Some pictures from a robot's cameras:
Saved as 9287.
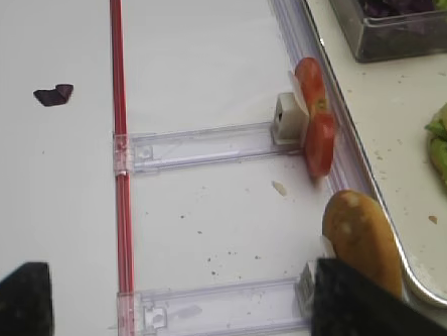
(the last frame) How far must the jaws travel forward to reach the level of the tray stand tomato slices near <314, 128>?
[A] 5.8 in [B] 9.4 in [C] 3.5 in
[B] 9.4 in
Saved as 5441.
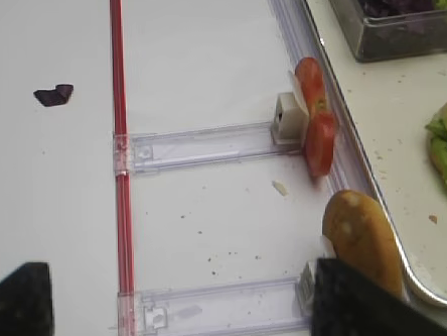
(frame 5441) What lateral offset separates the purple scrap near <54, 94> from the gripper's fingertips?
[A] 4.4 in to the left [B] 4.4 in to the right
[A] 4.4 in to the left
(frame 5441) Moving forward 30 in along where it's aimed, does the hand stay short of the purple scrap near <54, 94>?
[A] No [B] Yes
[A] No
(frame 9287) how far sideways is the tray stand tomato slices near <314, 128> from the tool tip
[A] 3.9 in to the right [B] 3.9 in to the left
[A] 3.9 in to the right
